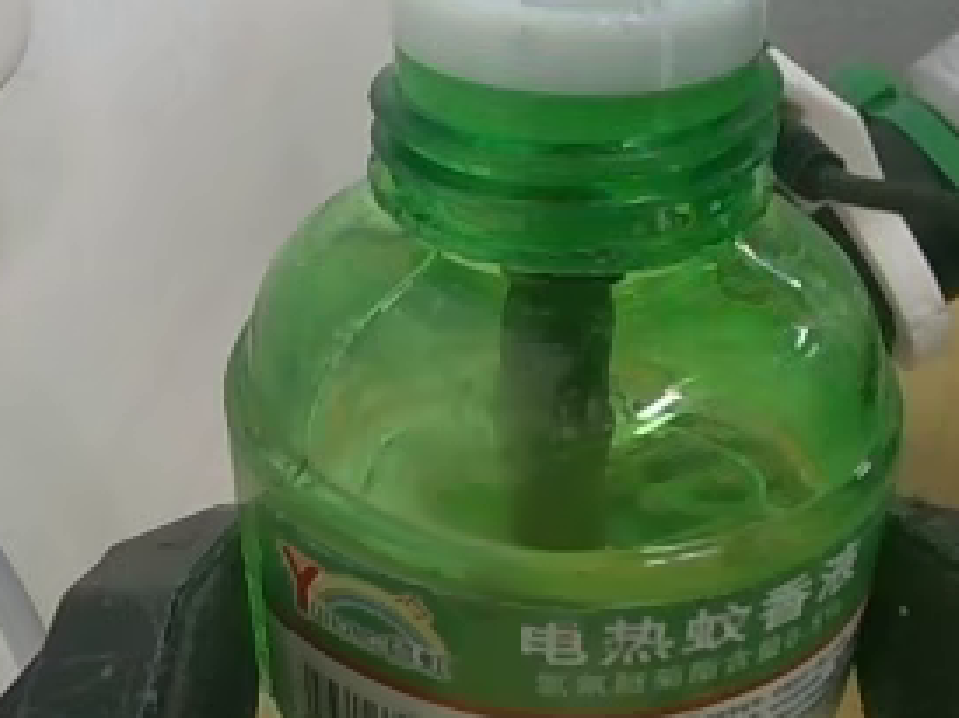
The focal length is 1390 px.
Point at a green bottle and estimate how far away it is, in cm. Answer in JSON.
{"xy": [614, 691], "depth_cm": 8.1}
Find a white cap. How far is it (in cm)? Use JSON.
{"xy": [463, 22], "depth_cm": 7.3}
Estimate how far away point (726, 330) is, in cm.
8.2
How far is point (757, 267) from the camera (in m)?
0.08
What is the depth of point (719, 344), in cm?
8.2
